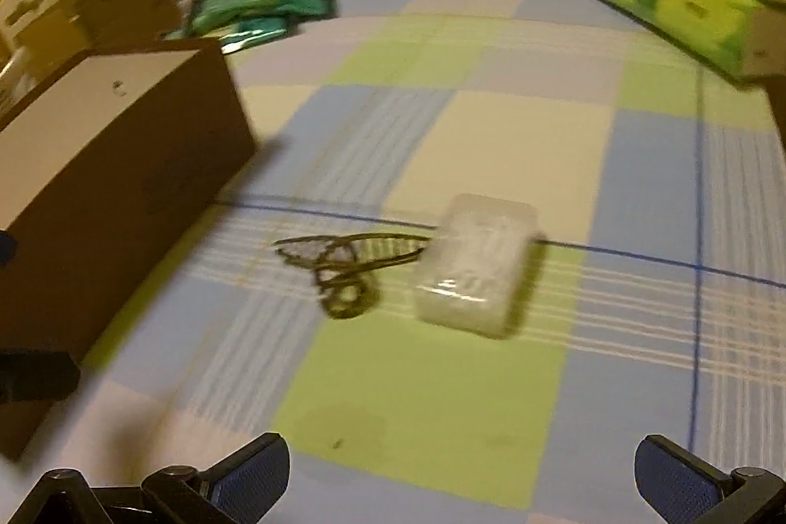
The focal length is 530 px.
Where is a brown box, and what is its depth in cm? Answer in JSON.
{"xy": [118, 148], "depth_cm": 29.8}
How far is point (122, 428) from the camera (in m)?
0.282
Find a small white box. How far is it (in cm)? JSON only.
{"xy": [469, 273], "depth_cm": 30.4}
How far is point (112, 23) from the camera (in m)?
0.980
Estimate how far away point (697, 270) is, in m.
0.316
